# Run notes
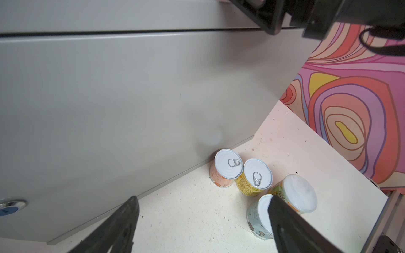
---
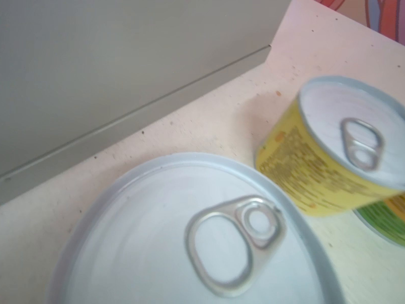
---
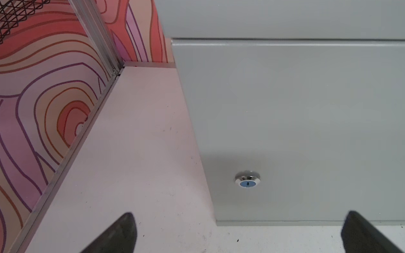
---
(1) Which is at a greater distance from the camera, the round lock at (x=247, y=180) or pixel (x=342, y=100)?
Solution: round lock at (x=247, y=180)
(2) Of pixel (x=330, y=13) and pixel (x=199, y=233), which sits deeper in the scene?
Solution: pixel (x=199, y=233)
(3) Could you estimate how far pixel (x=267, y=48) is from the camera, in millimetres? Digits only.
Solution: 97
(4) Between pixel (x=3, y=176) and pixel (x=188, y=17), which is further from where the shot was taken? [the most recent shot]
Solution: pixel (x=3, y=176)
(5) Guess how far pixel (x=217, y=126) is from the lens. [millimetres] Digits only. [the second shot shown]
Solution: 163
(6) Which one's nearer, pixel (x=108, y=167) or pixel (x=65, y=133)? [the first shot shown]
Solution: pixel (x=65, y=133)
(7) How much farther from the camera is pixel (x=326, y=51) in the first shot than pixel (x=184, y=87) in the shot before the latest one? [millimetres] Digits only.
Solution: 383
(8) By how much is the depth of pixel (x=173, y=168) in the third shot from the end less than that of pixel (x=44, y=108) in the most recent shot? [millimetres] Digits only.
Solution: 171
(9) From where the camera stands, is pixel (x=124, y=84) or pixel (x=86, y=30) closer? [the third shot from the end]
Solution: pixel (x=86, y=30)
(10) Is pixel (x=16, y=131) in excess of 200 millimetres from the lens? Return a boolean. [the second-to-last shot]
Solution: false
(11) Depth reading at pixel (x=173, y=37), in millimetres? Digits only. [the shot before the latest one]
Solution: 101
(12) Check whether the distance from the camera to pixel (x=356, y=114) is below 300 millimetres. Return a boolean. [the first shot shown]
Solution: false
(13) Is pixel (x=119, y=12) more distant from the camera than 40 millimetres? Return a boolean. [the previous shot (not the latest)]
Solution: true
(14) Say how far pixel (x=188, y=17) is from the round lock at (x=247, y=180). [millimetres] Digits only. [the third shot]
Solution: 162
